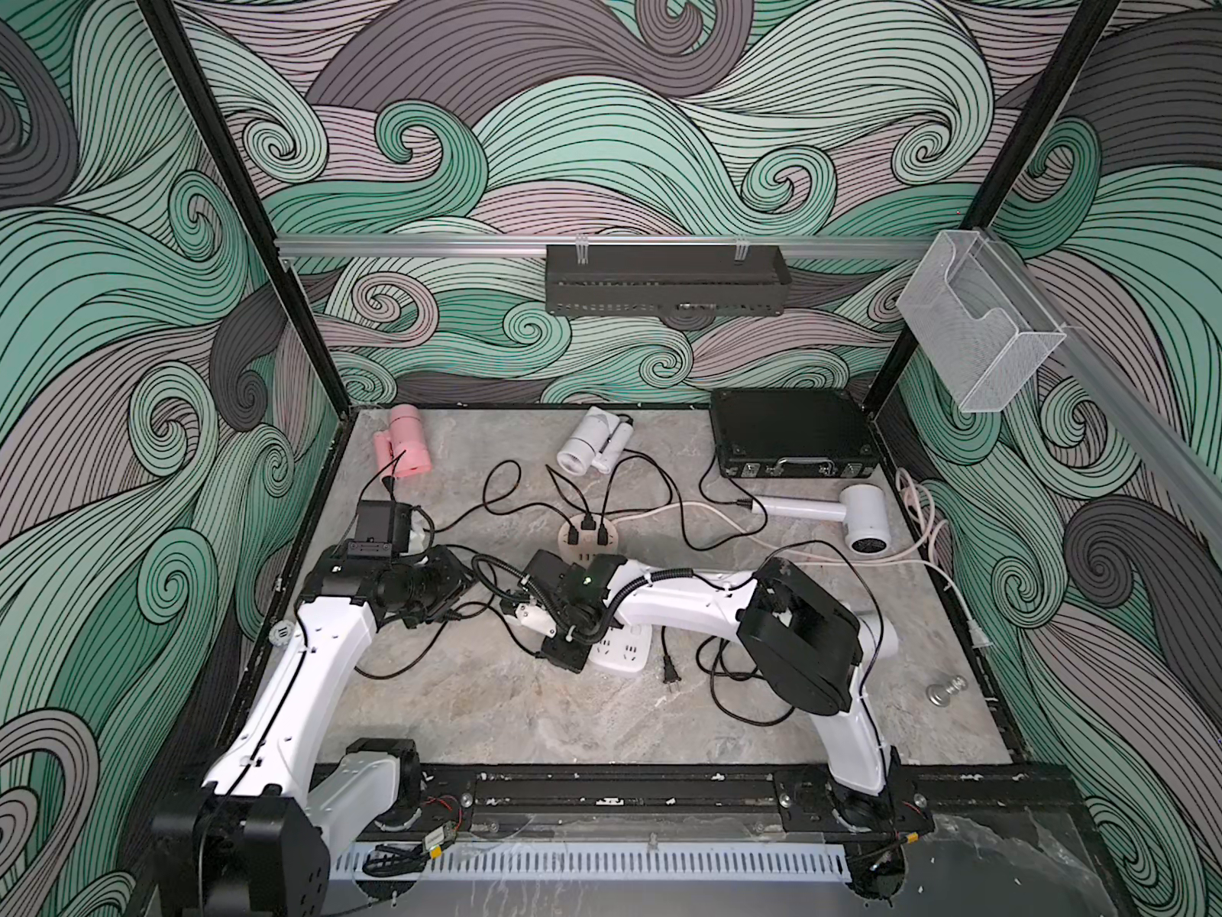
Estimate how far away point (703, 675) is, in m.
0.856
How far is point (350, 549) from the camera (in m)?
0.623
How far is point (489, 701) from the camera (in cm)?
83.9
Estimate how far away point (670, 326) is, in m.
1.131
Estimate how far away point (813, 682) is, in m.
0.487
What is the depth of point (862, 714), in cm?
56.5
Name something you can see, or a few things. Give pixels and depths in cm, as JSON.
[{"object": "black base rail", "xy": [730, 801], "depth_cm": 75.9}, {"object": "black left corner post", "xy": [290, 284], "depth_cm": 101.5}, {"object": "black corner frame post", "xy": [889, 383], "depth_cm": 119.2}]
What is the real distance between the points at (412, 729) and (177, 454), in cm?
51.3
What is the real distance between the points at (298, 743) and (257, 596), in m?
0.631
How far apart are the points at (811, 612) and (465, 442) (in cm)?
82.4
